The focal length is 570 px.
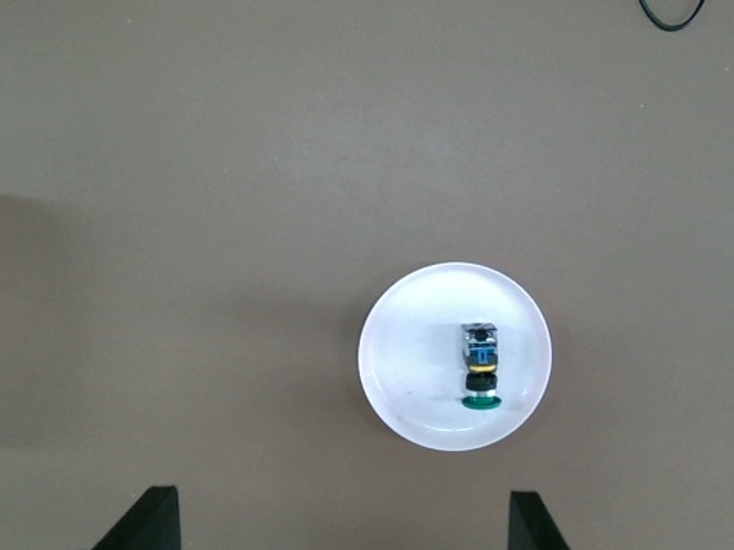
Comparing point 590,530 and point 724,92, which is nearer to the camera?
point 724,92

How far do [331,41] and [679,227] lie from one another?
37.6 centimetres

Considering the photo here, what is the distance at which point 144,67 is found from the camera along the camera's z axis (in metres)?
0.55

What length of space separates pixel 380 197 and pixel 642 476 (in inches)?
15.23

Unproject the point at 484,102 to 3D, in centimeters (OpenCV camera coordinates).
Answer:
(11.1, -16.2, 53.4)

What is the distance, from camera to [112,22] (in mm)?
545

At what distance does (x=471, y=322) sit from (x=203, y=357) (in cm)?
26.8

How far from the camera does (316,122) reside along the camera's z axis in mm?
543

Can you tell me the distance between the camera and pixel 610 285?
1.773 feet

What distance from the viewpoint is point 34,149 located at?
55.7 centimetres

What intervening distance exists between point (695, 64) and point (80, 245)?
2.012 feet

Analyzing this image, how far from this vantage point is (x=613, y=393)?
548 millimetres

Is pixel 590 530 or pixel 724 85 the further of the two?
pixel 590 530

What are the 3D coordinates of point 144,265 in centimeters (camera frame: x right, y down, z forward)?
(-21.8, -0.9, 56.1)

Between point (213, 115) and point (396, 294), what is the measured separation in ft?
0.80

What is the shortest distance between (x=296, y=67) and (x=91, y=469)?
0.45m

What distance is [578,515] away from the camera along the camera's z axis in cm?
55.9

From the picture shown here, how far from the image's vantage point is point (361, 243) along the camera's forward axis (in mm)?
549

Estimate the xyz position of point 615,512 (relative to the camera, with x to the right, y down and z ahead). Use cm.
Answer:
(25.5, 24.4, 55.7)

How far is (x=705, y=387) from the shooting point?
0.54 m
